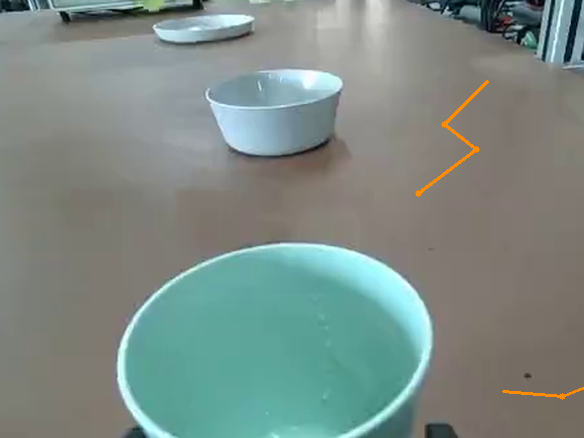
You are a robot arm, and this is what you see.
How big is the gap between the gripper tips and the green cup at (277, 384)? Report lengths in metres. Around 0.021 meters.
